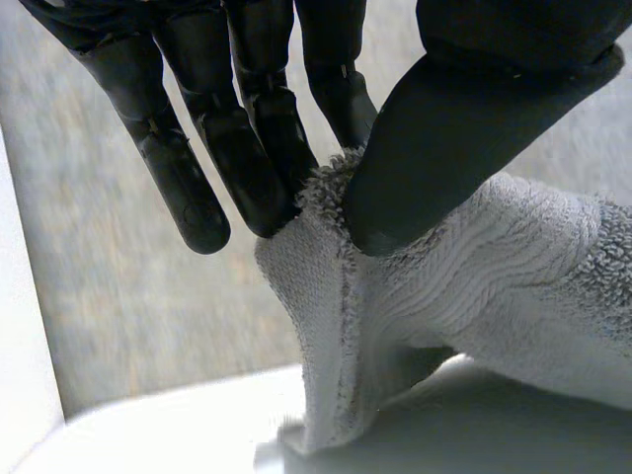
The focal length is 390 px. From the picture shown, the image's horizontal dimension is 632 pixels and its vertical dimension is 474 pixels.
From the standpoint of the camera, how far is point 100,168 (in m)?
0.499

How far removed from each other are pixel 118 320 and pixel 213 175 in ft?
0.762

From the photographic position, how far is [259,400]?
17.92 inches

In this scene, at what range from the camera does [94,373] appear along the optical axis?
0.516 metres

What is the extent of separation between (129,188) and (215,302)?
0.620 ft

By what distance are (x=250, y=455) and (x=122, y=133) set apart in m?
0.413

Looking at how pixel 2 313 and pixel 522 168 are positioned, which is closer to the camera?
pixel 2 313

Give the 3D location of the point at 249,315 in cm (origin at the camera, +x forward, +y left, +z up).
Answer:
(53.8, 9.4, -10.4)

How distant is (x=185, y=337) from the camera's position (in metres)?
0.528

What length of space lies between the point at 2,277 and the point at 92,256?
0.314ft

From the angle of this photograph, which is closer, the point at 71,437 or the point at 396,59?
the point at 71,437

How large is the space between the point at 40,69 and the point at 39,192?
6.02 inches

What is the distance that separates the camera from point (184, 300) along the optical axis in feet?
1.722

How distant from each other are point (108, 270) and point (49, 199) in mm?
114

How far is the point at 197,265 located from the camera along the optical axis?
52.4cm

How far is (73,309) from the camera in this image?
50.7 centimetres

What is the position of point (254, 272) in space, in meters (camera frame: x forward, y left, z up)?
(0.536, 0.086, -0.044)

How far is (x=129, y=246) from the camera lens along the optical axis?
20.11 inches

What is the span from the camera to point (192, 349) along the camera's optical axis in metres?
0.531

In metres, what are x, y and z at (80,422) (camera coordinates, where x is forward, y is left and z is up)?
(0.479, 0.295, -0.227)
